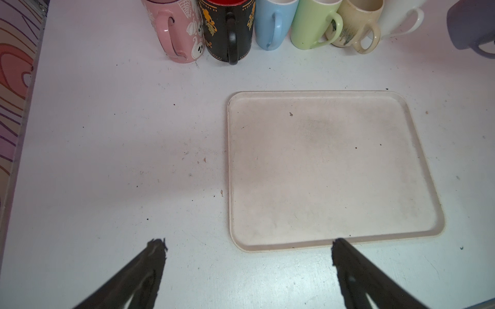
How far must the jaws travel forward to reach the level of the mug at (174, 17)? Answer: Approximately 272 millimeters.
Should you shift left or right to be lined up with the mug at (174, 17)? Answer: Left.
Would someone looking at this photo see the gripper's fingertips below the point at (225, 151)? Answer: Yes.
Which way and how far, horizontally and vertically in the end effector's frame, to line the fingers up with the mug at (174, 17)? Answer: Left by 114 millimeters / up by 142 millimeters.
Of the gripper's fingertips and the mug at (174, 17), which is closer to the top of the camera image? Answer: The mug at (174, 17).
